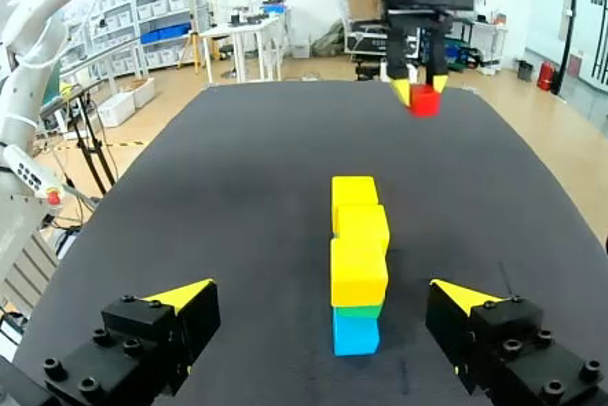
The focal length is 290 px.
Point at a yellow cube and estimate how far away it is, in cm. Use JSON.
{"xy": [359, 275], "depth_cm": 14.9}
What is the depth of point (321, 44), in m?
3.768
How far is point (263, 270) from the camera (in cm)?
25.1
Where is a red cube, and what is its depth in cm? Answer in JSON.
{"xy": [424, 97], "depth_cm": 31.3}
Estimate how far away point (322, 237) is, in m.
0.285
